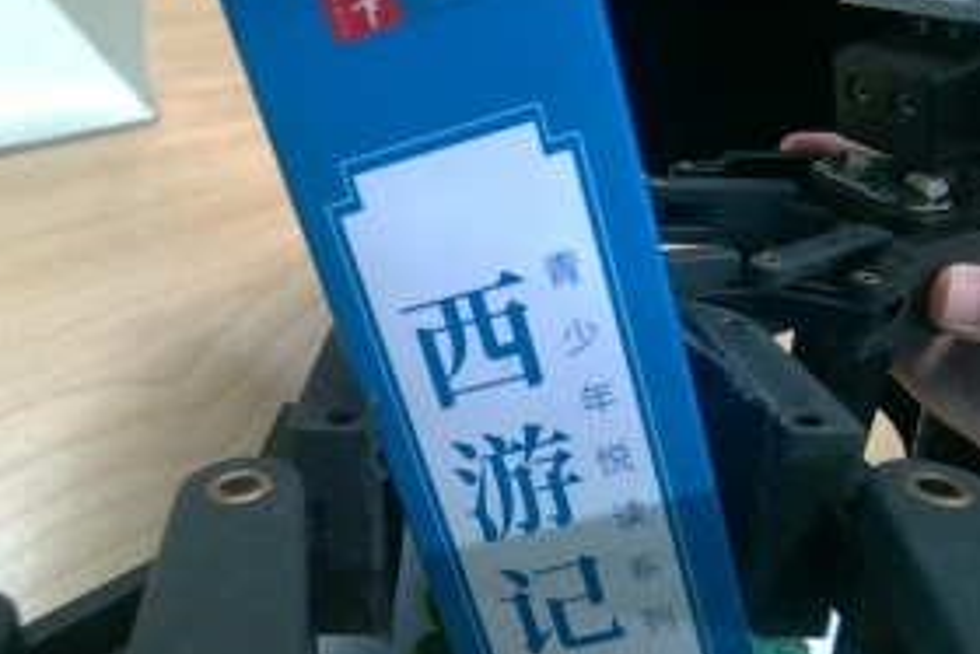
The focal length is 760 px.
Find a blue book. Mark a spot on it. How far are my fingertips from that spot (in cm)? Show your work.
Where the fingertips would meet: at (524, 368), depth ≈ 11.4 cm
Blue book: at (418, 15), depth ≈ 6.5 cm
Forward = object depth − fingertip depth = 6.5 − 11.4 = -4.9 cm
Right of the fingertips ≈ -1.3 cm
Down from the fingertips ≈ -3.3 cm
Straight-line distance = √(forward² + right² + down²) = √((-4.9)² + (-1.3)² + (-3.3)²) = 6.0 cm
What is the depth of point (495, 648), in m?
0.083
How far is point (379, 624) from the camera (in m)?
0.078
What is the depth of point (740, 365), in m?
0.083
